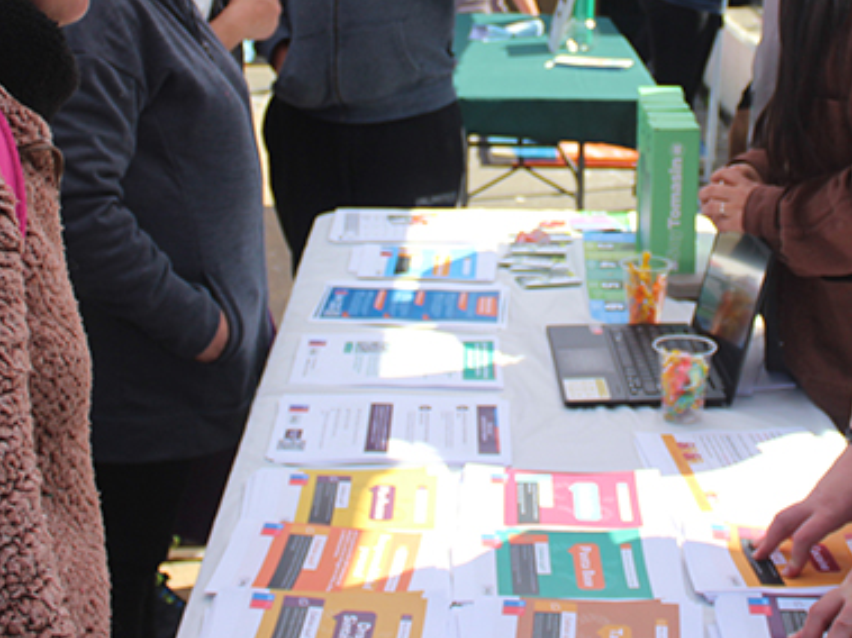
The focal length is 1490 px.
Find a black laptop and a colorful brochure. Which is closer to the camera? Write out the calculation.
Black laptop: pixel (635, 353), depth ≈ 185.7 cm
Colorful brochure: pixel (390, 430), depth ≈ 166.9 cm
Comparison: 166.9 < 185.7
Answer: colorful brochure
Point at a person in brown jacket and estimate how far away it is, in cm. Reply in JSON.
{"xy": [817, 129], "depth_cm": 177.5}
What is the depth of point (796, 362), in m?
1.785
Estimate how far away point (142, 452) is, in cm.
186.6
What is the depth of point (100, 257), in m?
1.750
